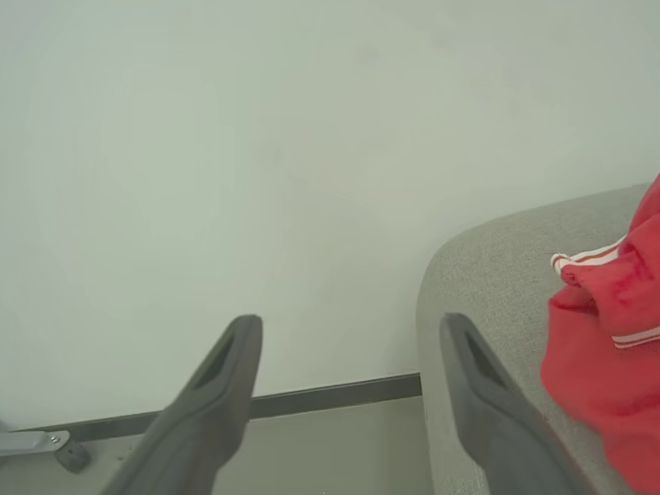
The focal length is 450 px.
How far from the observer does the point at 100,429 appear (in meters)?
0.854

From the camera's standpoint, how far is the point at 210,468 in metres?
0.077

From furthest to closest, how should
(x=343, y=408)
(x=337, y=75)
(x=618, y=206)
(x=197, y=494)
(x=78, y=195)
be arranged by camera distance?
1. (x=343, y=408)
2. (x=78, y=195)
3. (x=337, y=75)
4. (x=618, y=206)
5. (x=197, y=494)

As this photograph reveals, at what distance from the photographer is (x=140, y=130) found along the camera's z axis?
578mm

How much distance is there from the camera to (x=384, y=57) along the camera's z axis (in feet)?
1.660

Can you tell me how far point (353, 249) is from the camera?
618mm

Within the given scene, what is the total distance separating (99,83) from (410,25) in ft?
1.150

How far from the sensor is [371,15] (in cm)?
48.9

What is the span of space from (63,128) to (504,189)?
53.9cm

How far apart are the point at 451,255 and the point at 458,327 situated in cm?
39.1

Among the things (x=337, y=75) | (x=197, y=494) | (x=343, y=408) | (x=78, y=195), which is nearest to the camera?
(x=197, y=494)

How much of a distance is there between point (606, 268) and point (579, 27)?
355 millimetres

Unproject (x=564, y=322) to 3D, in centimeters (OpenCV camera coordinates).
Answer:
(14.7, 4.6, 26.8)

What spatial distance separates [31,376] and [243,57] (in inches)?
26.58

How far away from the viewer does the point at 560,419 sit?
0.245m

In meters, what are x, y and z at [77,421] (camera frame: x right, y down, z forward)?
(-0.484, 0.334, 0.858)

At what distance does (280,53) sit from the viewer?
519mm

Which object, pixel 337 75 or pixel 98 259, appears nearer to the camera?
pixel 337 75

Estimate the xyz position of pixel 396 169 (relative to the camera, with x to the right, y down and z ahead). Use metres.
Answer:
(0.080, -0.092, 0.559)

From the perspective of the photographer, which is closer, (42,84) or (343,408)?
(42,84)

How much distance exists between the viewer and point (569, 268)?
0.235m

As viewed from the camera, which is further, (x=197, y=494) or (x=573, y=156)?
(x=573, y=156)

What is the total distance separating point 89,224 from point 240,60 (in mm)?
311
